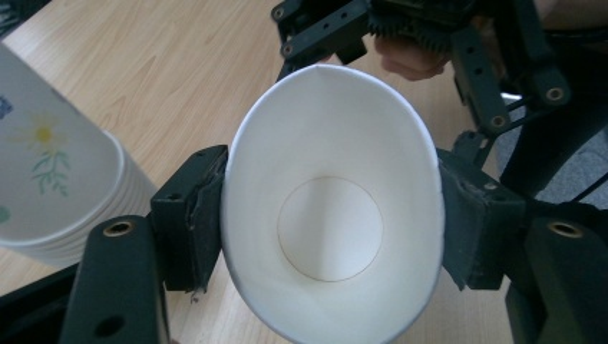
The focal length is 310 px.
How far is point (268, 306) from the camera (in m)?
0.09
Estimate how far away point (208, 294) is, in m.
0.22
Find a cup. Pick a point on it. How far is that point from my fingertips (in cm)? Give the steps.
Where the fingertips would meet: pixel (331, 177), depth ≈ 11.2 cm
Cup: pixel (330, 215), depth ≈ 12.9 cm
Forward = object depth - fingertip depth = 12.9 - 11.2 = 1.7 cm
Right of the fingertips ≈ 0.1 cm
Down from the fingertips ≈ 1.6 cm
Total distance = √(forward² + right² + down²) = √(1.7² + 0.1² + 1.6²) = 2.3 cm
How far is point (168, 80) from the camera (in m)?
0.35
